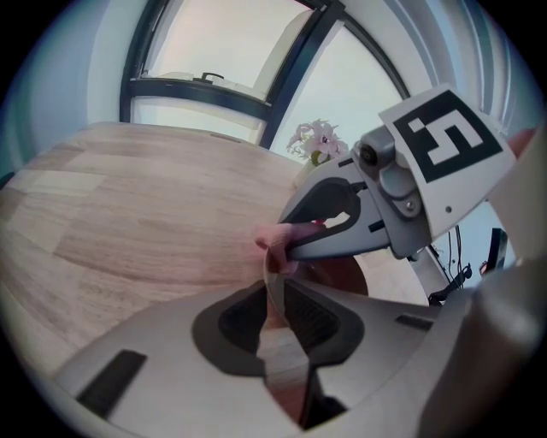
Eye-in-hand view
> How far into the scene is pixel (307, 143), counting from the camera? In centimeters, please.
26.2
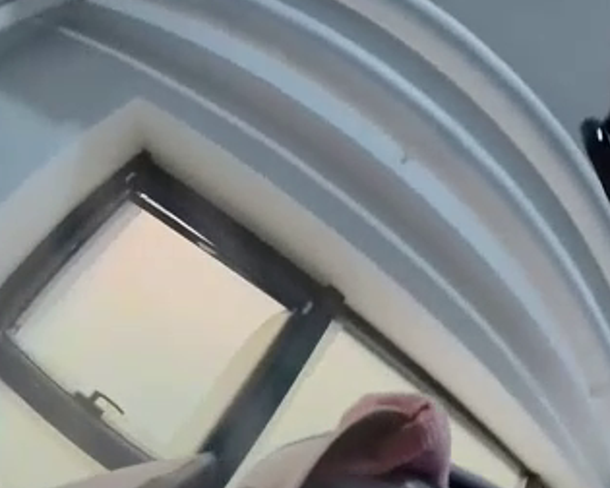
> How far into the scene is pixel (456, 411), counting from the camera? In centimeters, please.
112.5
